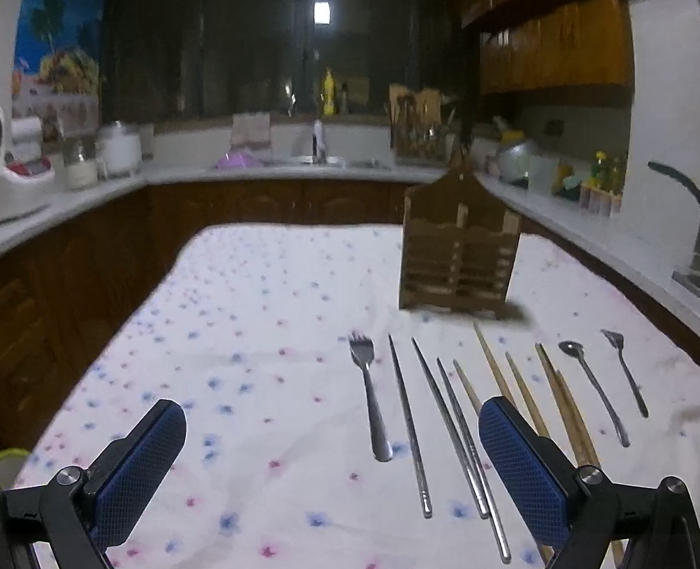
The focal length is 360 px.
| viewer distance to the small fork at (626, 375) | 33 cm |
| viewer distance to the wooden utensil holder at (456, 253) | 42 cm |
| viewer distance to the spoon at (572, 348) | 37 cm |
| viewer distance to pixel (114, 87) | 170 cm |
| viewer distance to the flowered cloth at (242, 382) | 31 cm |
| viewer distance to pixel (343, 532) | 18 cm |
